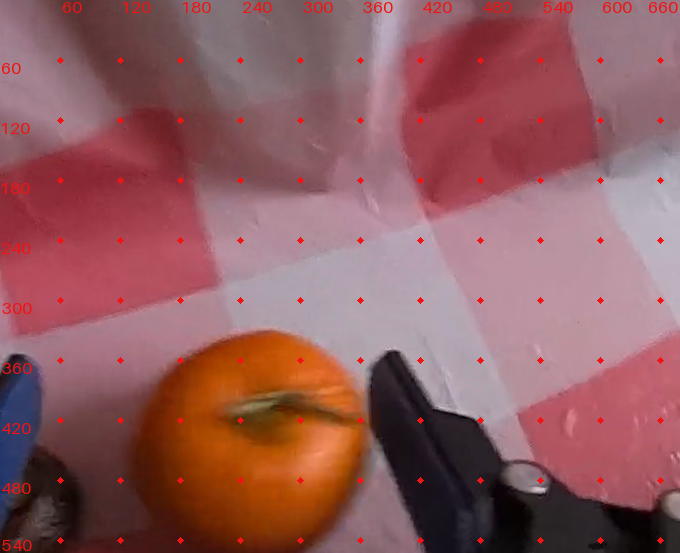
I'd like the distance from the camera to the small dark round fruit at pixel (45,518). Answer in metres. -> 0.102
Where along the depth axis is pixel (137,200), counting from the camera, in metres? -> 0.133
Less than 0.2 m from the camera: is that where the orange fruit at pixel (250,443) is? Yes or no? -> Yes
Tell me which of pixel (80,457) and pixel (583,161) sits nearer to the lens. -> pixel (80,457)
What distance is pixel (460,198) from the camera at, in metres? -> 0.156
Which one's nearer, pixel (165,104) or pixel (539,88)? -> pixel (165,104)
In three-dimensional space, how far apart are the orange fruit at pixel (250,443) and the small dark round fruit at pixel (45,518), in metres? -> 0.053
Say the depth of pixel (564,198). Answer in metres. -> 0.156
